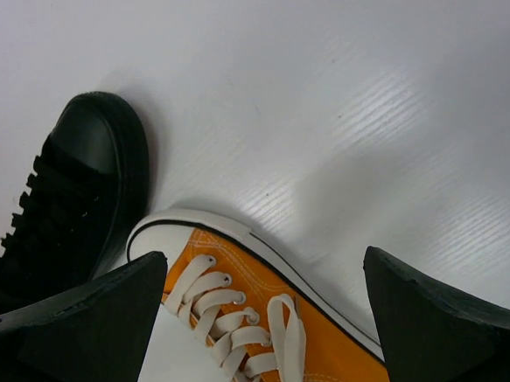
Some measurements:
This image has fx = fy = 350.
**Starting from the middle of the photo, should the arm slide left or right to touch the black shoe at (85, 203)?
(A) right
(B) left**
B

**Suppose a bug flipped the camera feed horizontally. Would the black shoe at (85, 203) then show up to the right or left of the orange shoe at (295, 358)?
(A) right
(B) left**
A

